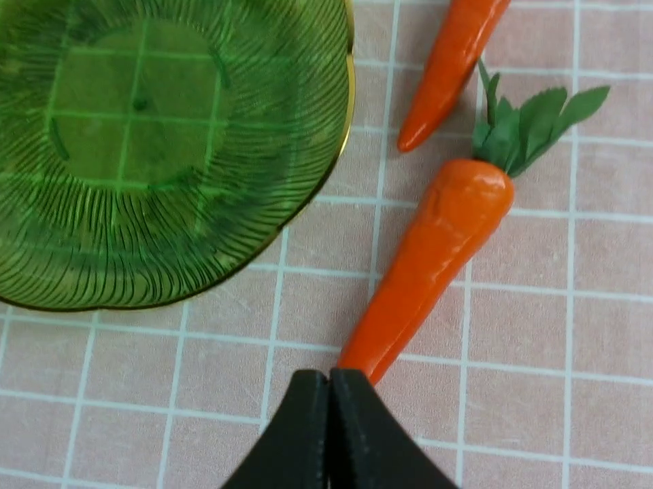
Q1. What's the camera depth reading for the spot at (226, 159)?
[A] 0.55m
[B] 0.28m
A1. B

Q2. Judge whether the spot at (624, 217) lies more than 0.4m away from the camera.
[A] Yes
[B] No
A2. B

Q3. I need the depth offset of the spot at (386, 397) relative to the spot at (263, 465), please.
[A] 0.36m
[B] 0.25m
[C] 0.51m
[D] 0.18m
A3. D

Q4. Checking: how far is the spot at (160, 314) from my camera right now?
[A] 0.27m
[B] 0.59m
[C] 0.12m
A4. A

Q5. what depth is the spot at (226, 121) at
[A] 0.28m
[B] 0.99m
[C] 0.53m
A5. A

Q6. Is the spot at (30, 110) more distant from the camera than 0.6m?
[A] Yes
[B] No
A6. B

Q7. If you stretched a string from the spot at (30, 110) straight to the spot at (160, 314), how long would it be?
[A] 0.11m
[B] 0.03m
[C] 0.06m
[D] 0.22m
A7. A

